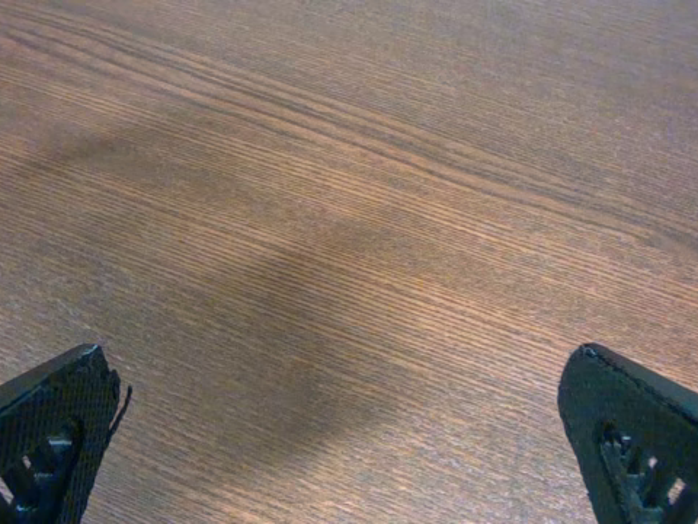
Which sits further from the lens, the spot at pixel 562,441 or the spot at pixel 319,173?
Answer: the spot at pixel 319,173
Find the distance between the spot at pixel 393,284 and the camera.
Answer: 22.2 cm
I'd like to know how much farther the spot at pixel 623,220 is than the spot at pixel 9,403 from where the camera is.
Answer: 18.5 cm
Relative to the camera, is the spot at pixel 652,430 farther off than the spot at pixel 217,104?
Answer: no
